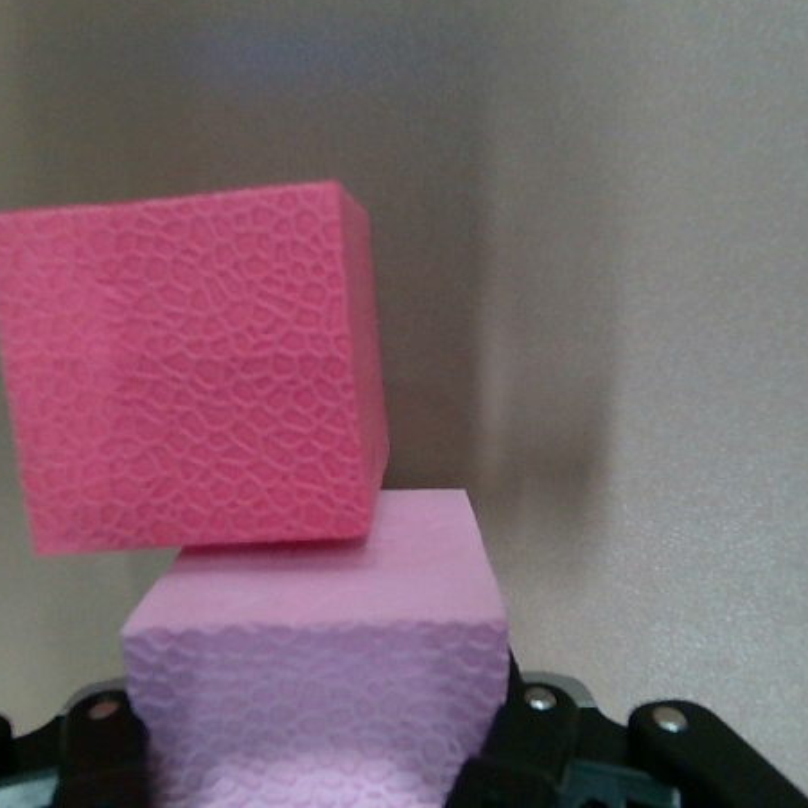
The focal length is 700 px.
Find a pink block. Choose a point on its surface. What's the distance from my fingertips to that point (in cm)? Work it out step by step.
Where the fingertips would meet: pixel (340, 633), depth ≈ 16.4 cm
Pink block: pixel (189, 340), depth ≈ 11.4 cm
Ahead = object depth - fingertip depth = 11.4 - 16.4 = -5.0 cm
Right of the fingertips ≈ -2.1 cm
Down from the fingertips ≈ -6.6 cm
Straight-line distance = sqrt(ahead^2 + right^2 + down^2) = sqrt((-5.0)^2 + (-2.1)^2 + (-6.6)^2) = 8.5 cm
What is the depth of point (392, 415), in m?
0.175
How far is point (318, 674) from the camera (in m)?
0.109
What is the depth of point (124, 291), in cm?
11.4
